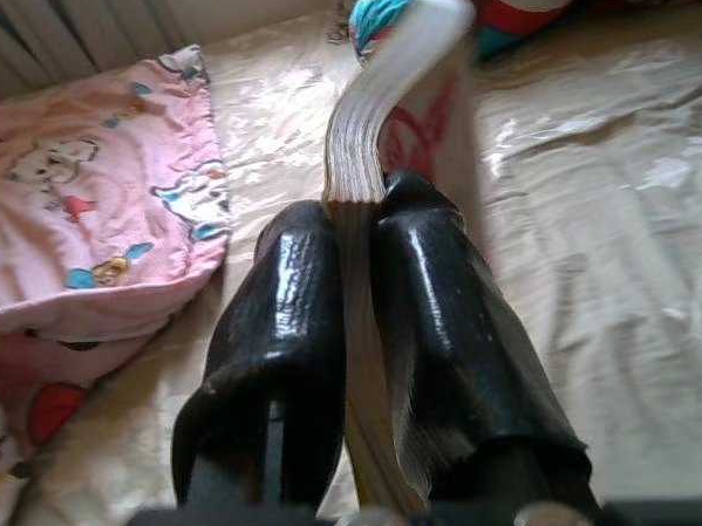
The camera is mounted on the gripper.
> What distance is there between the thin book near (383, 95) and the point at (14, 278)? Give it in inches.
29.4 inches
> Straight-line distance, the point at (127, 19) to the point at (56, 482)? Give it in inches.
46.2 inches
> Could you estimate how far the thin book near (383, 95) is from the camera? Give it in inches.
3.9 inches
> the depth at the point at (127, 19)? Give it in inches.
46.9 inches
